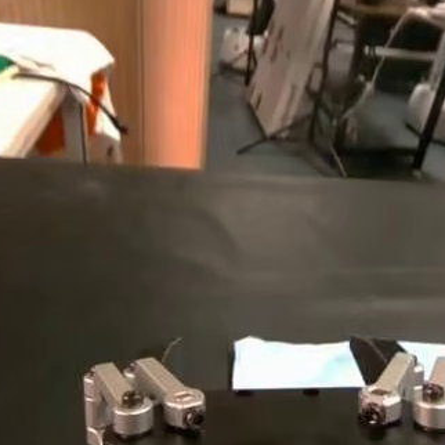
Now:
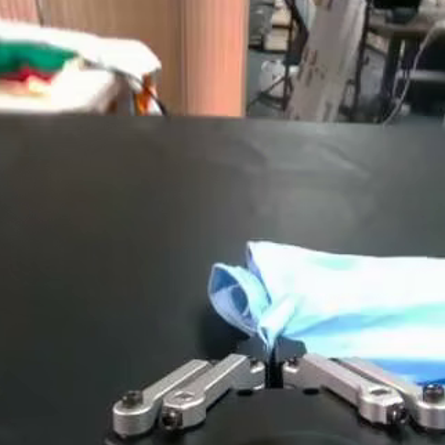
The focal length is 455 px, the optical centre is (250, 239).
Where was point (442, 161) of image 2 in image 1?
[437, 242]
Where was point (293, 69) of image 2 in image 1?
[258, 41]
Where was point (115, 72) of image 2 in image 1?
[57, 81]
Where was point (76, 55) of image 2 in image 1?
[8, 64]
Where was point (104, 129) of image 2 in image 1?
[40, 186]
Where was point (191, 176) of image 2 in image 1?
[145, 282]
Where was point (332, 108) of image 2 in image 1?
[297, 89]
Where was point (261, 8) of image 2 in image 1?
out of view
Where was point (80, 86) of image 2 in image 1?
[13, 110]
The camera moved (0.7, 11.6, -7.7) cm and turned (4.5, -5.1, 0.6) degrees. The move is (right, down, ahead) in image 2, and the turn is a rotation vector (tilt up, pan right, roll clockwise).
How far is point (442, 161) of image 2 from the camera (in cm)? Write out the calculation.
Match in image 1: (437, 242)
Lens distortion: small
With the camera's turn undone = (437, 242) rotated by (-4.5, 5.1, -0.6) degrees = (487, 276)
Disparity in y = 276 − 161 = 115 px
Pixels from centre = 276 − 239 = 37 px
Depth = (focal length × move down − pixels from centre × move ahead) / disparity = (455 × 11.6 − 37 × (-7.7)) / 115 = (5278 − (-284.9)) / 115 = 5562.9 / 115 = 48.4 cm
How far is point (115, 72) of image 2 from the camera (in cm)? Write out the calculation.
Match in image 1: (57, 81)
Lens distortion: small
With the camera's turn undone = (57, 81) rotated by (-4.5, 5.1, -0.6) degrees = (106, 126)
Disparity in y = 126 − 72 = 54 px
Pixels from centre = 126 − 239 = -113 px
Depth = (focal length × move down − pixels from centre × move ahead) / disparity = (455 × 11.6 − (-113) × (-7.7)) / 54 = (5278 − 870.1) / 54 = 4407.9 / 54 = 81.6 cm
